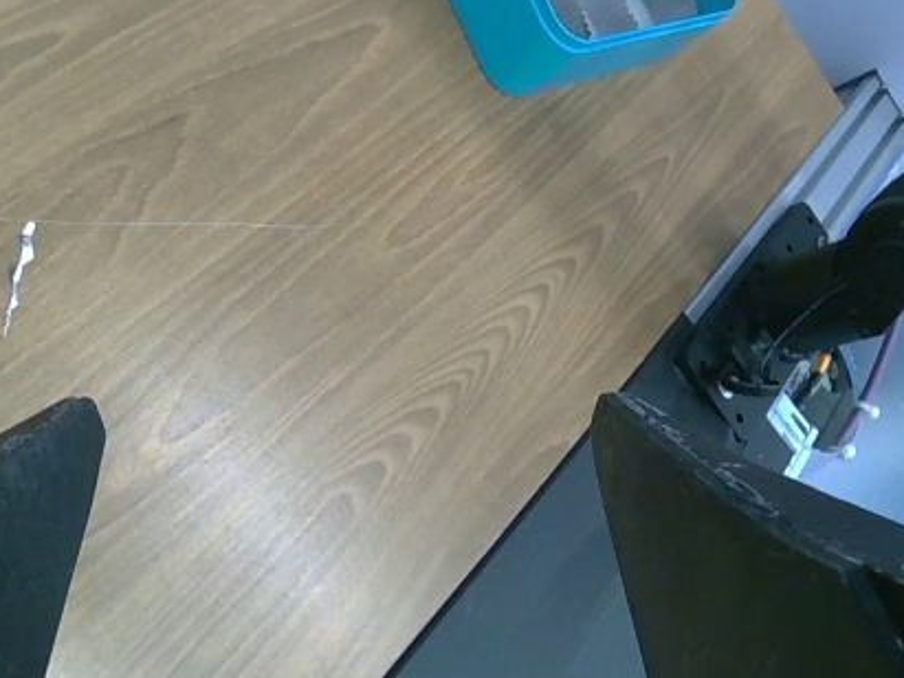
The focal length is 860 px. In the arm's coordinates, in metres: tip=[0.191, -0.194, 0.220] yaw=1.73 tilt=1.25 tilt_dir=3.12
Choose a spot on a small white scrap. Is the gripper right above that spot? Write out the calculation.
Small white scrap: at (25, 241)
Where the gripper would land: (88, 520)
Gap right in the image ≈ -0.035 m
Gap up in the image ≈ 0.107 m
Image right, in the arm's axes = (cos(yaw), sin(yaw)) = (cos(1.73), sin(1.73)) = (-0.159, 0.987)
Image up, in the arm's axes = (-sin(yaw), cos(yaw)) = (-0.987, -0.159)
Move = gap right × image right + gap up × image up = -0.035 × (-0.159, 0.987) + 0.107 × (-0.987, -0.159) = (-0.100, -0.052) m
Target = tip + move = (0.191, -0.194) + (-0.100, -0.052) = (0.091, -0.246) m
Length of the move = √((-0.100)² + (-0.052)²) = 0.113 m
Lined up (within 0.02 m)? 0.113 ≥ 0.02, so no
